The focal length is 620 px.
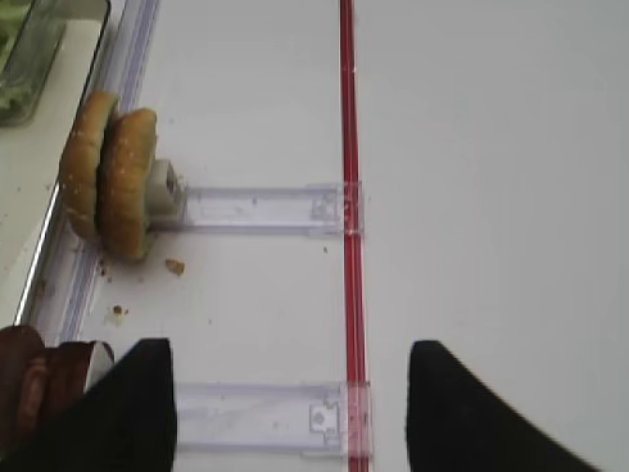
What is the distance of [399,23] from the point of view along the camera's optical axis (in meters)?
0.503

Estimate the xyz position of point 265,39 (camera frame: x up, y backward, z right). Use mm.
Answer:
(157, -495, -39)

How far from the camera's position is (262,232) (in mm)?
395

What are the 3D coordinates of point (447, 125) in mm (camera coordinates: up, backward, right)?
(78, -443, 93)

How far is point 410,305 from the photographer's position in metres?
0.368

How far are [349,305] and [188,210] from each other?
4.85 inches

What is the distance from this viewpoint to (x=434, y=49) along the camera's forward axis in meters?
0.486

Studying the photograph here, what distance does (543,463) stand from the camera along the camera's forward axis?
0.079 meters

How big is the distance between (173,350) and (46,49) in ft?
0.873

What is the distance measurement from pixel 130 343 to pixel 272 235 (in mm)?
107

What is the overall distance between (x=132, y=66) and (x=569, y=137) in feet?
1.063

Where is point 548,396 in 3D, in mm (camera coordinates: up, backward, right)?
(-84, -339, 123)

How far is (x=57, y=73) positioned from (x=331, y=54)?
0.695ft

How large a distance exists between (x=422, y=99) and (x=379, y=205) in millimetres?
102

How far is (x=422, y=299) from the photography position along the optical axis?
370mm

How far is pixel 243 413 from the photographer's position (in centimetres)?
33.4

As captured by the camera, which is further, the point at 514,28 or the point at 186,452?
the point at 514,28

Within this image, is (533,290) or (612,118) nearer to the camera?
(533,290)

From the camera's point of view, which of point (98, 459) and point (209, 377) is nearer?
point (98, 459)

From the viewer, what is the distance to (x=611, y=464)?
32.1 centimetres

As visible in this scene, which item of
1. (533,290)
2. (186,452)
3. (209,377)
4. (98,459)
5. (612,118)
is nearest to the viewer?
(98,459)

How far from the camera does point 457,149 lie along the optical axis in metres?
0.430

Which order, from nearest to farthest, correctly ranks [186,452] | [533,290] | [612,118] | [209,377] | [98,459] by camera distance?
[98,459] < [186,452] < [209,377] < [533,290] < [612,118]
